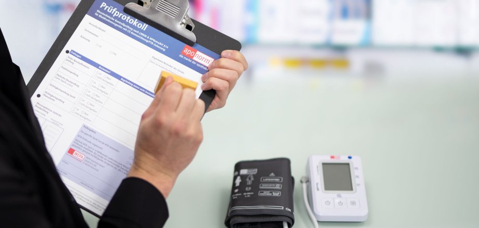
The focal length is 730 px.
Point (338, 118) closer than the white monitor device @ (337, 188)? nope
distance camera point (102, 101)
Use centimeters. It's about 111.8 centimeters away.
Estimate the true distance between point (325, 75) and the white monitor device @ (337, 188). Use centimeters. Best guess: 41.4 centimeters.
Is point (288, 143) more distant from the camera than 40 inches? yep
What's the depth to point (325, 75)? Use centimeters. 163.9 centimeters from the camera.
